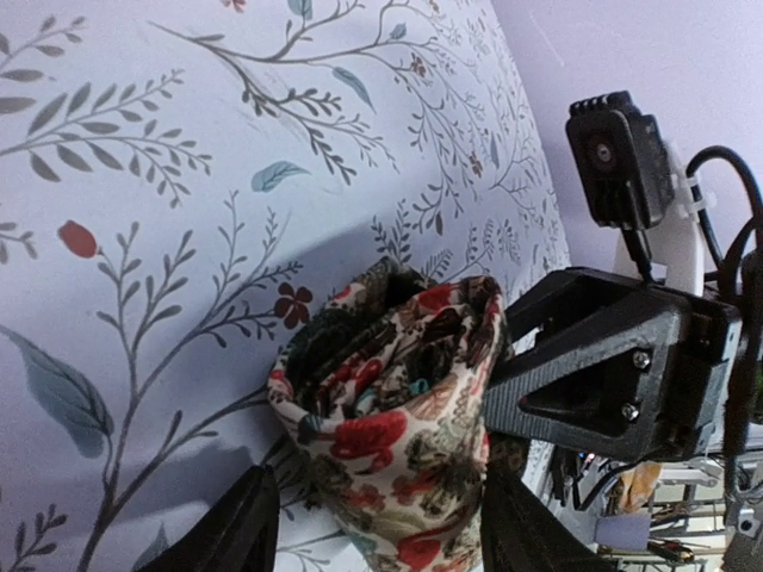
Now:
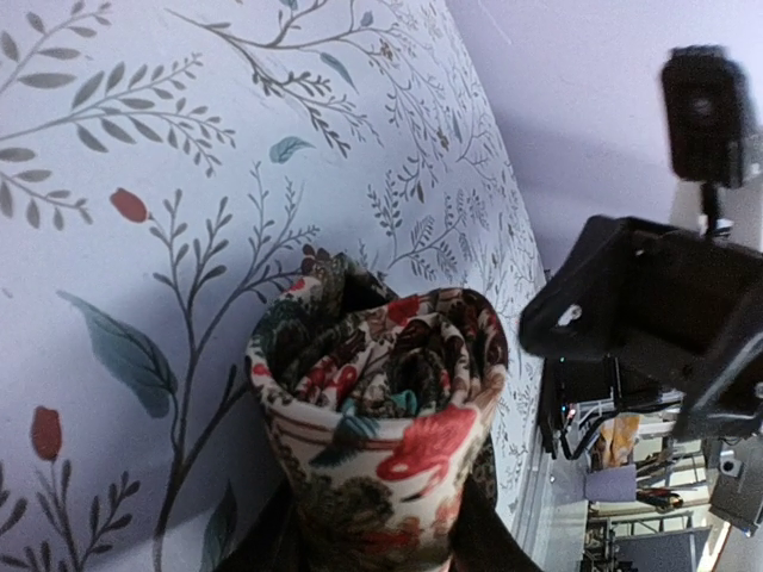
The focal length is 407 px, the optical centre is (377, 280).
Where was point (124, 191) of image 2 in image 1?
[74, 224]
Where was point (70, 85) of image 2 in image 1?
[29, 109]
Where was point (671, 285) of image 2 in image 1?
moved
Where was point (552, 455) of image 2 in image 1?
[561, 502]
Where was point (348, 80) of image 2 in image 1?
[365, 98]
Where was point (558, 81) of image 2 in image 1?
hidden
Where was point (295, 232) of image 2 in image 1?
[271, 270]
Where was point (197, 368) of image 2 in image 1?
[137, 412]
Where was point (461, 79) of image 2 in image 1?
[507, 99]
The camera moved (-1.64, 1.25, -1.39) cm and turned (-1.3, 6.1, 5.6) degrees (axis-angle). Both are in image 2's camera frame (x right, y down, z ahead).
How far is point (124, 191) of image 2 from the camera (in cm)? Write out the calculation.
In image 1: (74, 224)
Lens distortion: too large to triangulate
Estimated depth ≈ 7.5 cm
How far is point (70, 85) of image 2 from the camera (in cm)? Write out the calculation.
In image 1: (29, 109)
Lens distortion: too large to triangulate
Estimated depth ≈ 6.4 cm
